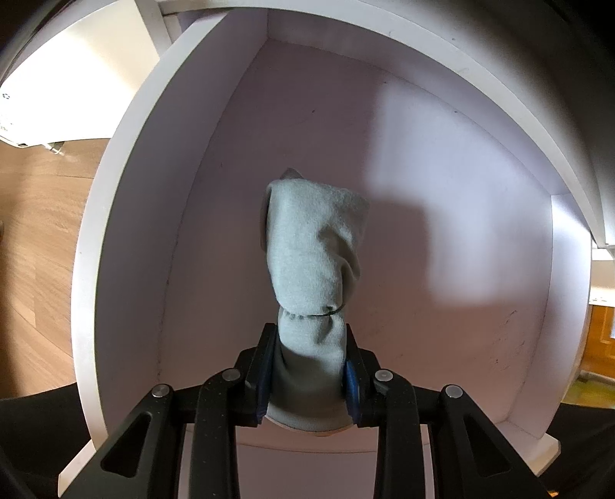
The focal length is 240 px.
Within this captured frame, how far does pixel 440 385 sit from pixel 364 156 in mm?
157

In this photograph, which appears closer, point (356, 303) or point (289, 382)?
point (289, 382)

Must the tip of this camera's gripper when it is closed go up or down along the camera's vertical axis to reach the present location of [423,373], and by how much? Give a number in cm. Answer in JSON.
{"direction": "down", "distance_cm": 3.4}

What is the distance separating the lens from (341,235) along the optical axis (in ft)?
0.296

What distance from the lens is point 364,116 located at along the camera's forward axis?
121 mm

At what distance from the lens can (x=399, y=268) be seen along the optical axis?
0.123 m

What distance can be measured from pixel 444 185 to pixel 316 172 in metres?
0.084

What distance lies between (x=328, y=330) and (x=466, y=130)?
7.16 inches

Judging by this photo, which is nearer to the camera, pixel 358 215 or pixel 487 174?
pixel 358 215

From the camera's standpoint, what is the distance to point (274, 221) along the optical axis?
93 mm

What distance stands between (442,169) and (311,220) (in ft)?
0.352

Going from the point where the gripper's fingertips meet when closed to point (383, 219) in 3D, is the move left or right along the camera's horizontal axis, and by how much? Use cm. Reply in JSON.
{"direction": "right", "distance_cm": 4.3}

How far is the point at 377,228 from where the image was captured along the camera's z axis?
0.122m

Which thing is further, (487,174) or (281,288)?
(487,174)

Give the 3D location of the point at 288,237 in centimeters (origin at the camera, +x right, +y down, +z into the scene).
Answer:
(-0.6, -1.1, 9.0)

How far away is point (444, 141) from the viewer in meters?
0.128

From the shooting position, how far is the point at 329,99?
118 mm

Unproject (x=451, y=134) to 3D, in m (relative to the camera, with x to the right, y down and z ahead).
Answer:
(0.107, -0.097, 0.129)

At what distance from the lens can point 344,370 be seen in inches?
3.29

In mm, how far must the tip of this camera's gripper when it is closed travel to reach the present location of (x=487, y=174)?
178

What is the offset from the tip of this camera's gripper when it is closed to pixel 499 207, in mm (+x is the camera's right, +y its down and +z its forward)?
(152, -81, 4)

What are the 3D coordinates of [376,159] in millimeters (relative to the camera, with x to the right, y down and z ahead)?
(41, -61, 122)

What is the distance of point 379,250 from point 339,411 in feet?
0.270

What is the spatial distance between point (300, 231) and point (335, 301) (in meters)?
0.029

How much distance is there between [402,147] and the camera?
0.124 metres
